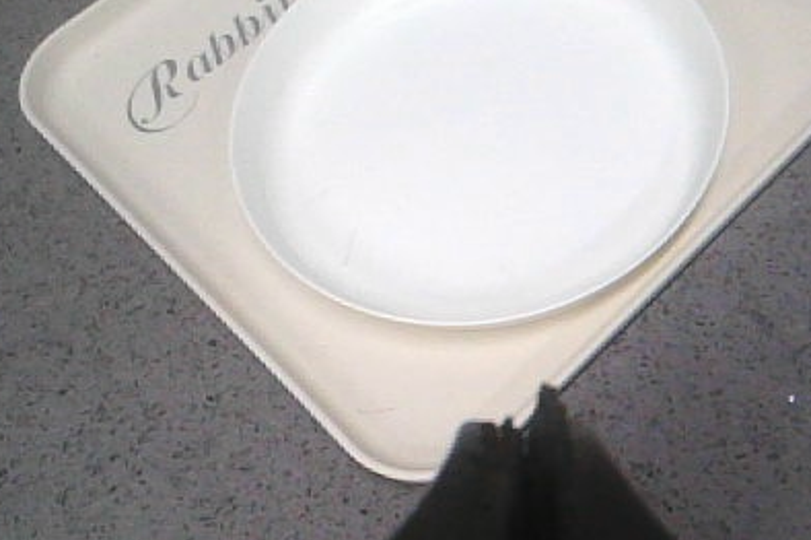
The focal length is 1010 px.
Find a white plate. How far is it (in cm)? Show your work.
Pixel: (480, 118)
Opposite edges: (233, 123), (725, 123)
Size in pixels = 725 − 233 = 492 px
Actual size ≈ 18.2 cm
Depth = focal length × actual size ÷ size in pixels = 1010 × 18.2 ÷ 492 = 37.4 cm
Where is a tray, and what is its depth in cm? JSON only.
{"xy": [128, 87], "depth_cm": 41.9}
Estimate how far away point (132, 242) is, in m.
0.384
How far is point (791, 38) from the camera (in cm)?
39.4
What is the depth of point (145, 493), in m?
0.333
